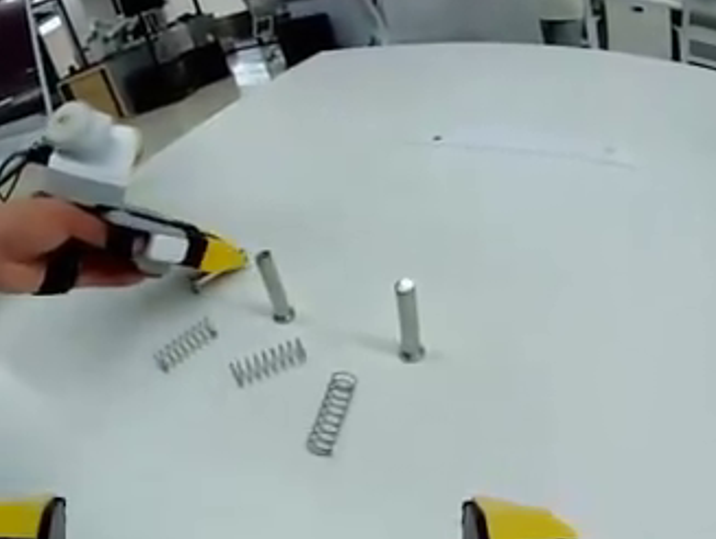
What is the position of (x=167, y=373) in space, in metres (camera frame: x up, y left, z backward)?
(-0.078, 0.140, -0.318)

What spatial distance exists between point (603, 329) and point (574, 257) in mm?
80

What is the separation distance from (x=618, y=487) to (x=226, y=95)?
14.929 feet

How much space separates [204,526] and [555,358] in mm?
234

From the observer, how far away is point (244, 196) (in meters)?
0.534

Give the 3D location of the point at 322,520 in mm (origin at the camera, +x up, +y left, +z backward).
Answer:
(-129, 13, -215)

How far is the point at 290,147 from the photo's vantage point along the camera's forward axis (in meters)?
0.627

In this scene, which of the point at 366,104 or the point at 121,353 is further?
the point at 366,104

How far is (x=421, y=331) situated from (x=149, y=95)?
518.8cm

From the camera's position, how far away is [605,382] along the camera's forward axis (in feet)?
0.833

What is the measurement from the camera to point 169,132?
3.502 metres

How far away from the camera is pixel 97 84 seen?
4.206 meters

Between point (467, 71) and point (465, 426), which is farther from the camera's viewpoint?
point (467, 71)

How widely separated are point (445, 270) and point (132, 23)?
551.9cm

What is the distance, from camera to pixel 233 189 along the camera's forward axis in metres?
0.554

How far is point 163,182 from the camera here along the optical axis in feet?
2.075

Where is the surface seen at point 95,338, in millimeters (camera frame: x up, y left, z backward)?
(-61, 235, -366)

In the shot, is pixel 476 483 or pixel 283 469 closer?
pixel 476 483

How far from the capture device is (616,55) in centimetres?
84.2

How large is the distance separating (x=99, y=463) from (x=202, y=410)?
3.24 inches

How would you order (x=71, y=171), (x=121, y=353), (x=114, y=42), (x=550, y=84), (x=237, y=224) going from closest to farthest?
(x=71, y=171) < (x=121, y=353) < (x=237, y=224) < (x=550, y=84) < (x=114, y=42)

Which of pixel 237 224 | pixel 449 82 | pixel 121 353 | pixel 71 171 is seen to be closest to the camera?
pixel 71 171

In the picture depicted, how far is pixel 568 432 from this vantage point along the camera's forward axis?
0.233m
